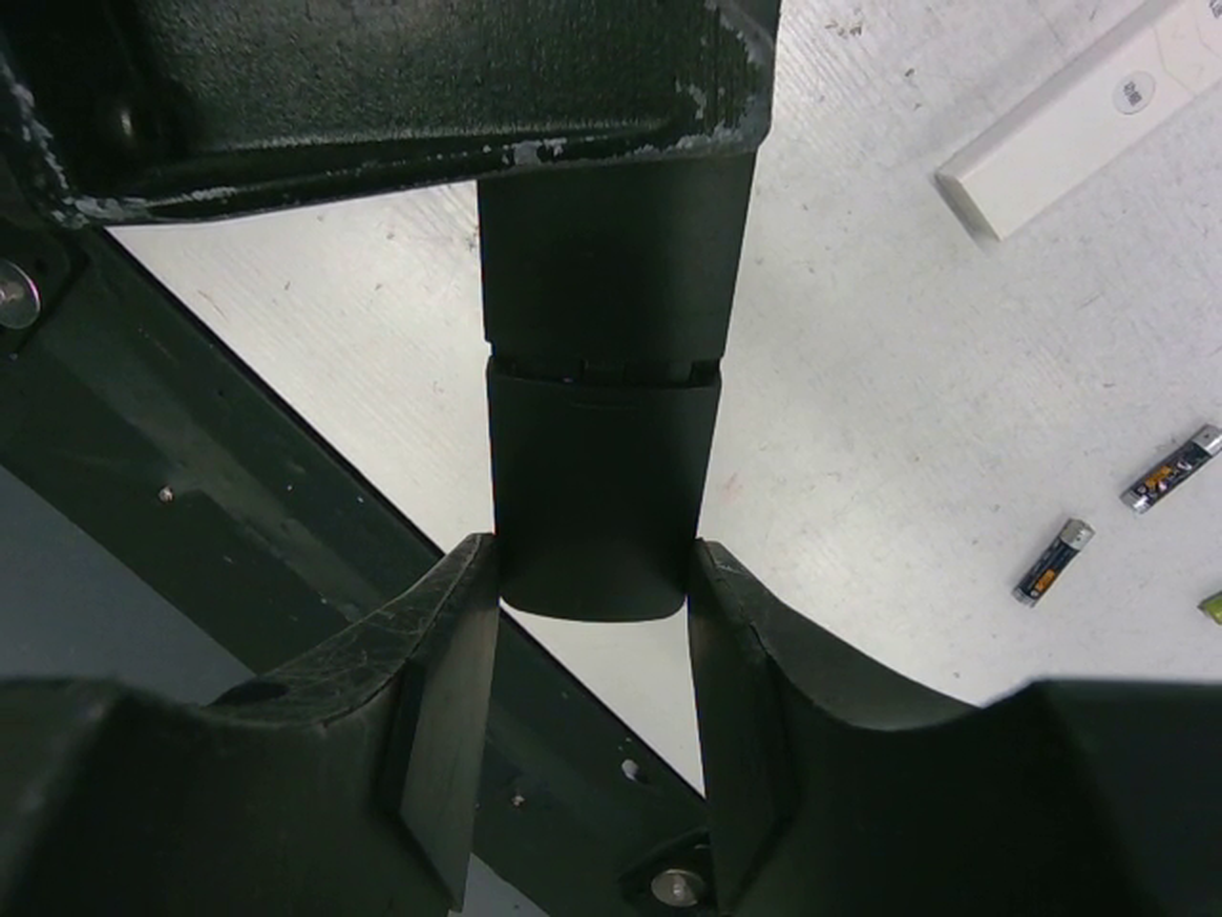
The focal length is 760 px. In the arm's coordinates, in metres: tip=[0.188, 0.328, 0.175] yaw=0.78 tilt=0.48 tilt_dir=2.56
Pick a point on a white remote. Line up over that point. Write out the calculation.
White remote: pixel (1156, 62)
Where the gripper would land: (592, 550)
Gap right in the image ~ 0.156 m
Gap up in the image ~ 0.098 m
Image right, in the arm's axes = (cos(yaw), sin(yaw)) = (cos(0.78), sin(0.78)) = (0.711, 0.703)
Image up, in the arm's axes = (-sin(yaw), cos(yaw)) = (-0.703, 0.711)
Move = gap right * image right + gap up * image up = 0.156 * (0.711, 0.703) + 0.098 * (-0.703, 0.711) = (0.042, 0.179) m
Goal = tip + move = (0.188, 0.328) + (0.042, 0.179) = (0.230, 0.507) m
Length of the move = sqrt(0.042**2 + 0.179**2) = 0.184 m
Lined up before the move (within 0.02 m)? 0.184 >= 0.02, so no
